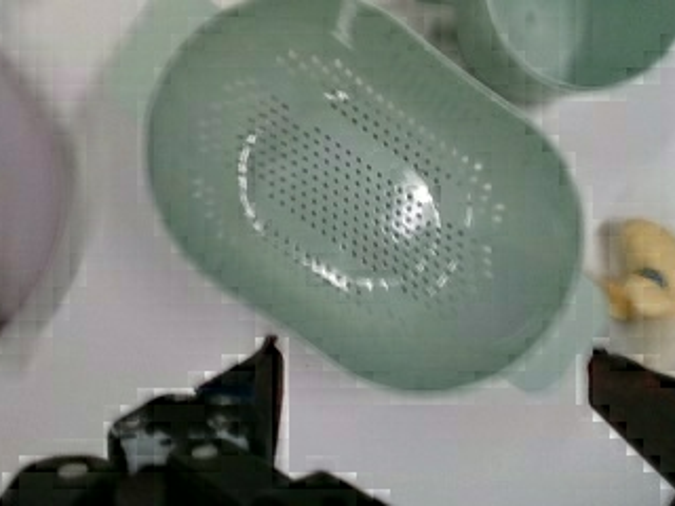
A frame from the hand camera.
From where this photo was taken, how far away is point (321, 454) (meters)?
0.42 meters
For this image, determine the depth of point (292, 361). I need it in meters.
0.42 meters
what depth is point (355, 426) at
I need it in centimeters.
42 centimeters
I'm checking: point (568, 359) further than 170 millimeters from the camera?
yes
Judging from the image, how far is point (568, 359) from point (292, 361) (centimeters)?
17 centimeters
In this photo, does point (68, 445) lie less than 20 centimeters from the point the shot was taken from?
no
